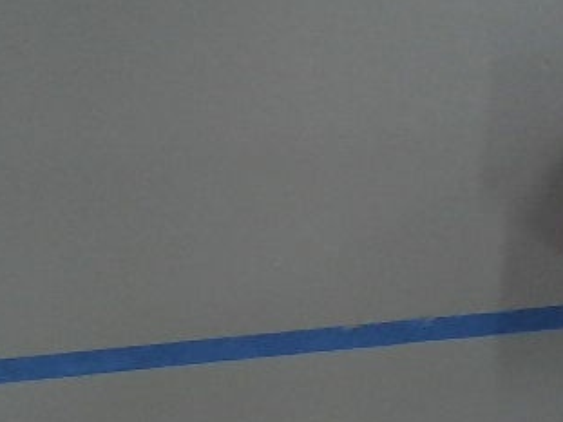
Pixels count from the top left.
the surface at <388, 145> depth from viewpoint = 0.354m.
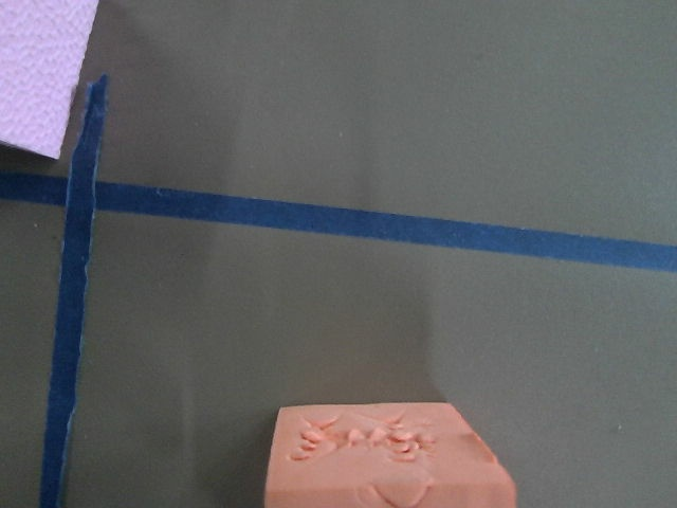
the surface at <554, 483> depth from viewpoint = 0.183m.
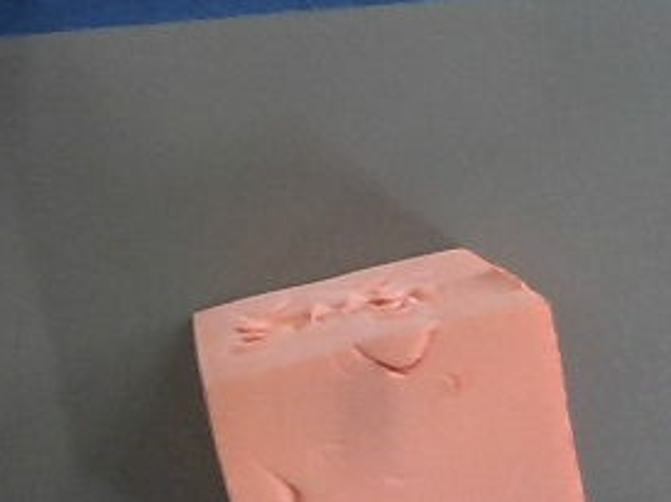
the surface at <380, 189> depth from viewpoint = 0.252m.
